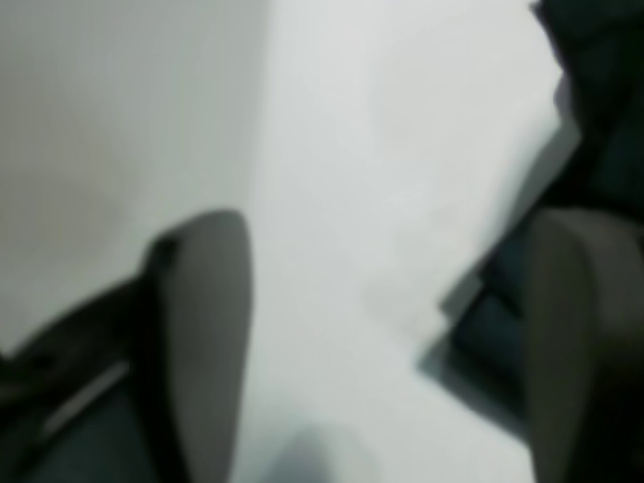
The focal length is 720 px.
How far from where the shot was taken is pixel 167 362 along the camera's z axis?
0.285 feet

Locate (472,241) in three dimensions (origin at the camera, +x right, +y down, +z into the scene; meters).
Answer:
(0.037, 0.000, 0.171)

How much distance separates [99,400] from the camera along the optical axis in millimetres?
80

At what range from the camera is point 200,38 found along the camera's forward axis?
0.633 feet

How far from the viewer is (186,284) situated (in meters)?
0.095

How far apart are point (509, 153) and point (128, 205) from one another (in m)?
0.094

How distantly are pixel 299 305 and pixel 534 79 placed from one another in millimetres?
87

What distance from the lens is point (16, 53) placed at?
19.2cm

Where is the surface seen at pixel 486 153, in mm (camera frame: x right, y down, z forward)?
(42, -22, 180)

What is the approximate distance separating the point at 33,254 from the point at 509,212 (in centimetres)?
11.2

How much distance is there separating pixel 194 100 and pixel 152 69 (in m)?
0.014

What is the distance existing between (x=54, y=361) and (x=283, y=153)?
4.25 inches

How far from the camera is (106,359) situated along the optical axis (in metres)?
0.082

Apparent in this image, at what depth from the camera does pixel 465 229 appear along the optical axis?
17.3cm

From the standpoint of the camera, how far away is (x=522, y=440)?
154mm

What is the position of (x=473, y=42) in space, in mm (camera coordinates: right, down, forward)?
(41, -53, 192)

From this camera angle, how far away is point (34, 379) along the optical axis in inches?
3.04
